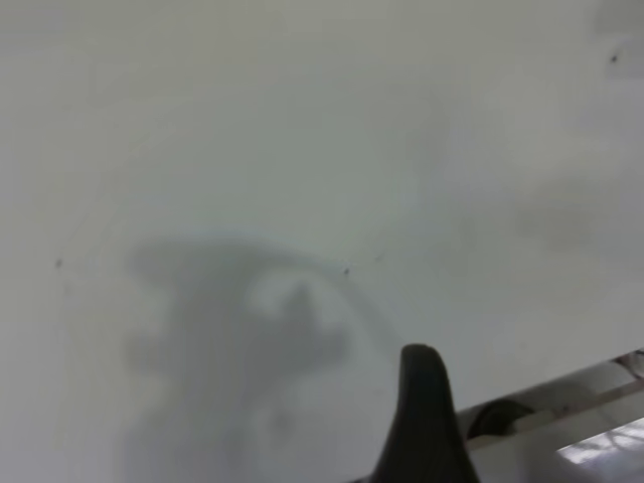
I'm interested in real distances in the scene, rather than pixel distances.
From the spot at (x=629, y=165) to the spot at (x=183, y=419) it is 412 mm.
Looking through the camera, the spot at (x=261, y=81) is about 473 mm away.
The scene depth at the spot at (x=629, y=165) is 515 mm.
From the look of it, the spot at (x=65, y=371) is 455 mm from the camera.
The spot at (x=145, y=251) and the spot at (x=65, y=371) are 104 mm apart.
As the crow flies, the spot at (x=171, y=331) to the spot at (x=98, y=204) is 108 mm.
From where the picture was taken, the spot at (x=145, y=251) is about 462 mm away.
